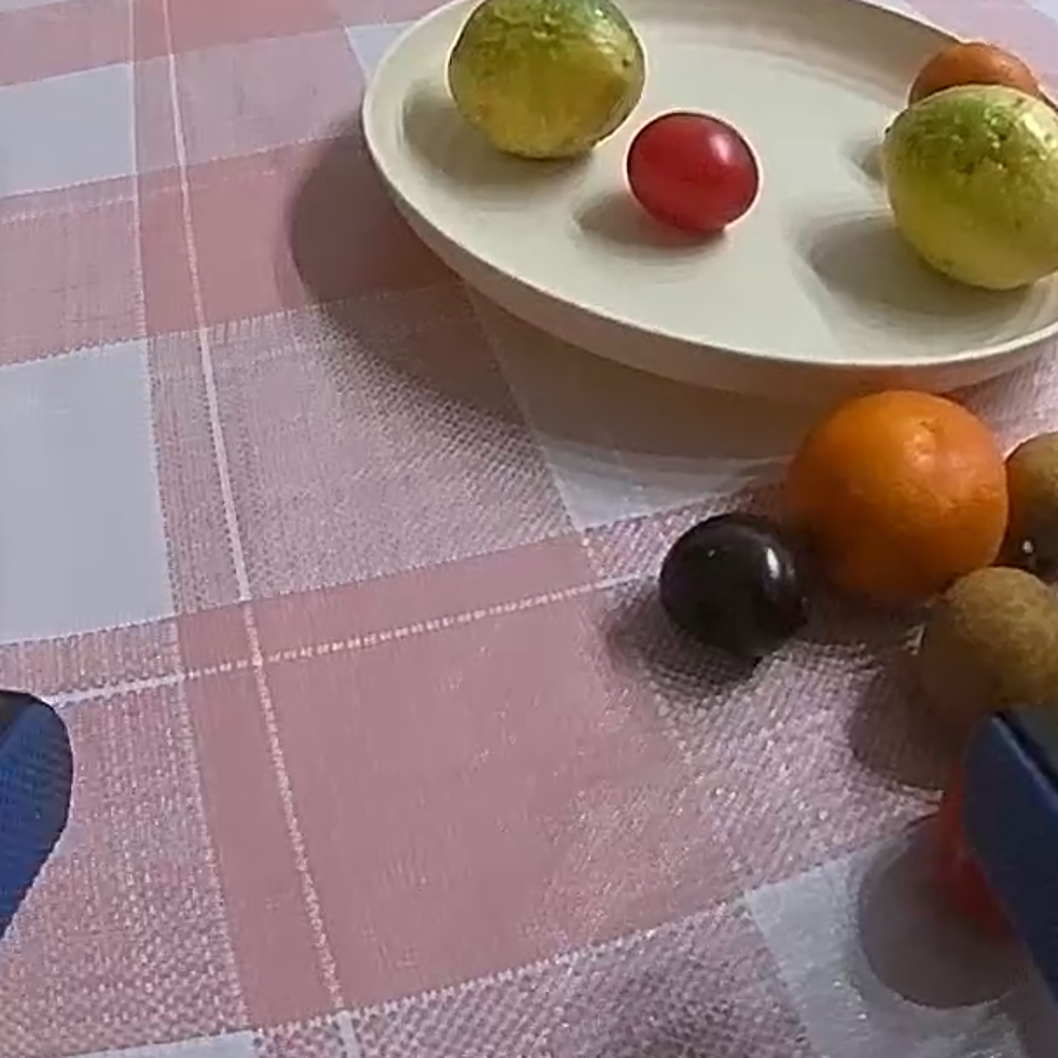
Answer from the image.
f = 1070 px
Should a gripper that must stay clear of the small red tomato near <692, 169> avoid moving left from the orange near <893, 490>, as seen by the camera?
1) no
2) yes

2) yes

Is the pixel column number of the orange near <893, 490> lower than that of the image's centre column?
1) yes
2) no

2) no

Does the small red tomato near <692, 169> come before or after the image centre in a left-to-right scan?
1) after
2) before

1) after

